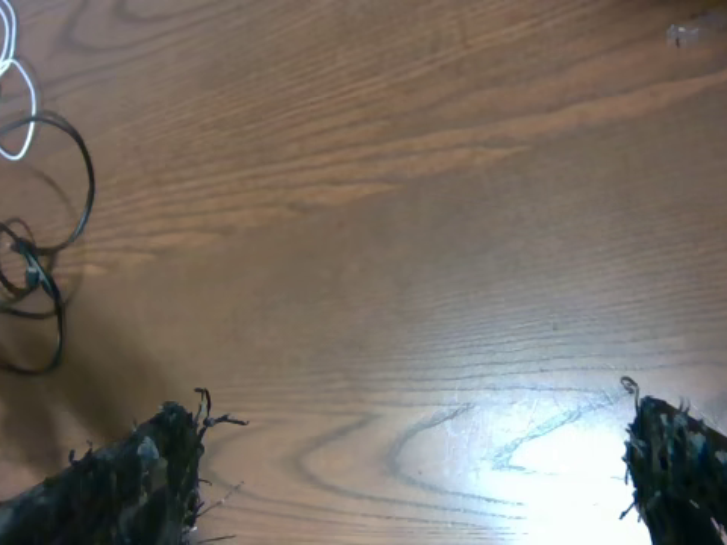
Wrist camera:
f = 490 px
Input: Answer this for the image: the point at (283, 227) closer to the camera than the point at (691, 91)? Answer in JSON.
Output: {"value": false}
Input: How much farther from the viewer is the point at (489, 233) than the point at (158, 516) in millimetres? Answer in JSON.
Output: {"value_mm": 262}
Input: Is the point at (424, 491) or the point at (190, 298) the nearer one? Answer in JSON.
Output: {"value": "point at (424, 491)"}
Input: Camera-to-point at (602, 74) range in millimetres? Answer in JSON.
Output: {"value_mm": 315}
